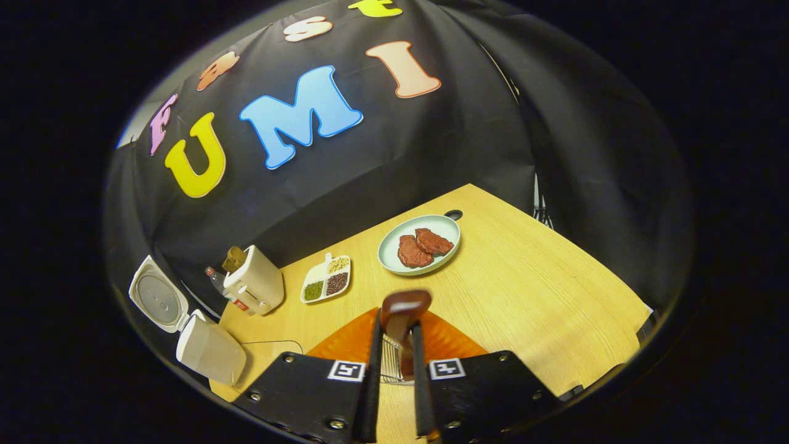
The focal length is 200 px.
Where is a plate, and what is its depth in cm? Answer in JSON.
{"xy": [442, 226], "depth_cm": 45.3}
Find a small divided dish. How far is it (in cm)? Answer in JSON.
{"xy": [318, 275], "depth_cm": 49.5}
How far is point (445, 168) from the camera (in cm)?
60.4
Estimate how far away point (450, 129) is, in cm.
54.8
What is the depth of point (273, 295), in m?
0.444
